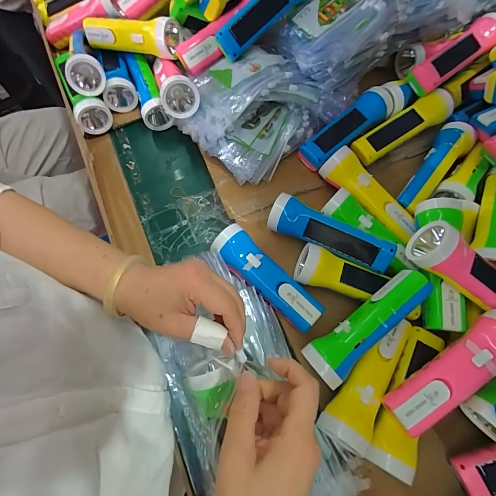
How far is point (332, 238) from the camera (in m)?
0.37
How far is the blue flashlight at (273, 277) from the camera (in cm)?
39.3
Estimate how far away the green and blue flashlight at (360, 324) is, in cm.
33.7
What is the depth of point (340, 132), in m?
0.43
